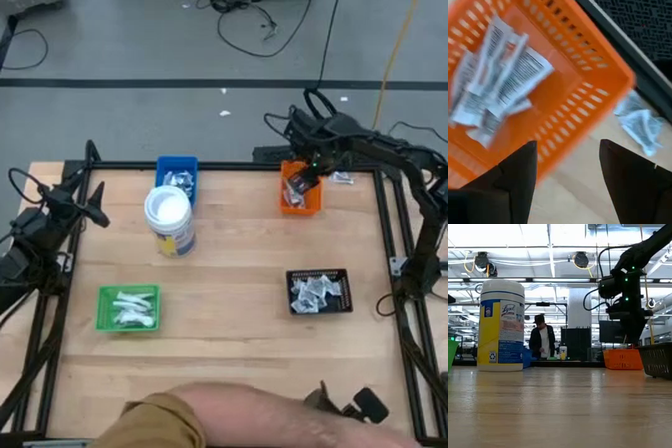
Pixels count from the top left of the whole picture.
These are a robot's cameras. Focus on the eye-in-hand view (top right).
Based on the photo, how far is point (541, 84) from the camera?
175 millimetres

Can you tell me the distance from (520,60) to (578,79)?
0.053 m

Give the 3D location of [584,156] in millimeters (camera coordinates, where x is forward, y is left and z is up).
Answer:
(207, -25, -45)

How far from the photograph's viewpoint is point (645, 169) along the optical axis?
0.072 meters

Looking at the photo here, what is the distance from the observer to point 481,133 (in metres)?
0.168

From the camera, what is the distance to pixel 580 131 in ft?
0.465

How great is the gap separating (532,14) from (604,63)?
0.067 m

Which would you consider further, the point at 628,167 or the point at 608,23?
the point at 608,23

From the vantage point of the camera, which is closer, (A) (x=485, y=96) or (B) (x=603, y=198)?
(A) (x=485, y=96)

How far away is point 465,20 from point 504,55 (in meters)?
0.040

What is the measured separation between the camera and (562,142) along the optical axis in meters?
0.147

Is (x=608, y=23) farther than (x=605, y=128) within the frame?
No

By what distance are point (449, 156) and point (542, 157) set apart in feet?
0.249

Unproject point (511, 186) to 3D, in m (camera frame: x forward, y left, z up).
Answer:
(0.060, 0.015, -0.022)

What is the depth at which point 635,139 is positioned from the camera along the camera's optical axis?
0.694ft

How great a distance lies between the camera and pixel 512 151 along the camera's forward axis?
0.184 m

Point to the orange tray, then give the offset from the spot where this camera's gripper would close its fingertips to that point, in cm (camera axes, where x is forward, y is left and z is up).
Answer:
[588,106], offset (4.3, -1.7, 2.3)

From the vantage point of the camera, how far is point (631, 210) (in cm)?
7.5
